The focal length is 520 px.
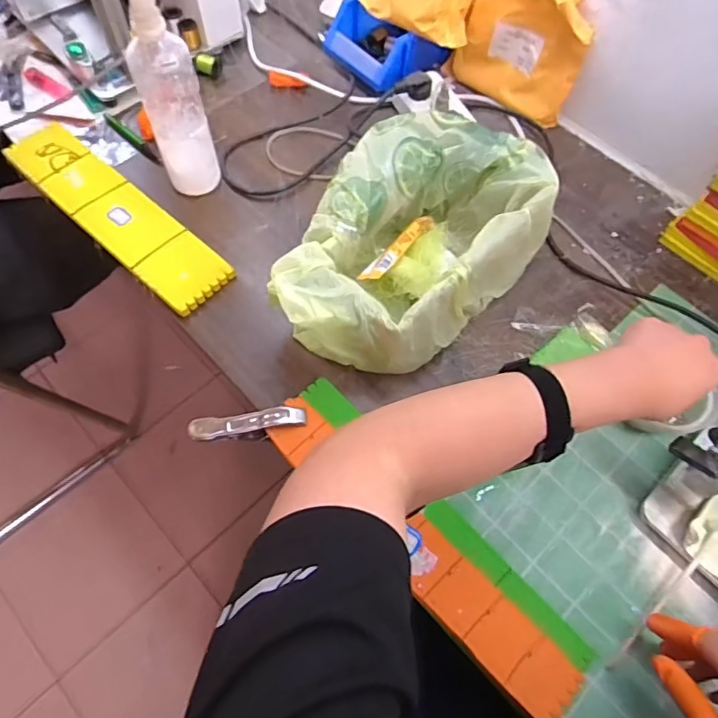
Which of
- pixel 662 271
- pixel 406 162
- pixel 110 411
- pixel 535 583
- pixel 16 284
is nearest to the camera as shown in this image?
pixel 535 583

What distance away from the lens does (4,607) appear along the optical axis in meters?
1.02

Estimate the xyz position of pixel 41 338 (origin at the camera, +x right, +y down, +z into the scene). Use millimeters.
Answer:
(-490, -31, 798)

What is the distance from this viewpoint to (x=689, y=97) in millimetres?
594

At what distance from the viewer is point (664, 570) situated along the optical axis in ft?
1.58

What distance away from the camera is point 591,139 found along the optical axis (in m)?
0.71

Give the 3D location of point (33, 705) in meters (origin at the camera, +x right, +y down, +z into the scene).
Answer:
(-0.602, 0.641, 0.958)

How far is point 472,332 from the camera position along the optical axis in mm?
573

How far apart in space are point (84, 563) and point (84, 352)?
0.49 meters

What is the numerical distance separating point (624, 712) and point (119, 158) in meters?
0.80

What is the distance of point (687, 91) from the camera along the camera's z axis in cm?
59.2

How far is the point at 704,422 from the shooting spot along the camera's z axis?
49.7cm

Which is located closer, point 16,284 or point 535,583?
point 535,583

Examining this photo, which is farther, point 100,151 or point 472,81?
point 472,81

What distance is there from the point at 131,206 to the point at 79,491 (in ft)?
2.44

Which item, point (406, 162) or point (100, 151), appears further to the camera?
point (100, 151)

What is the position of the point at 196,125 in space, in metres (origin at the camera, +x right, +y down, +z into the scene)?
(-0.182, -0.261, 0.579)

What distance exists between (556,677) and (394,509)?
0.833 feet

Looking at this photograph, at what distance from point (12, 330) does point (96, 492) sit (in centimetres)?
45.8

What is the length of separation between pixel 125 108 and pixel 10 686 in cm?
104.5

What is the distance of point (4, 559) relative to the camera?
1.05 m

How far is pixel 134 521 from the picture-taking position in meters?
1.08

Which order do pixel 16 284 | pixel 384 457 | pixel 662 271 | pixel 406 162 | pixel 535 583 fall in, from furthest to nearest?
pixel 16 284 → pixel 662 271 → pixel 406 162 → pixel 535 583 → pixel 384 457
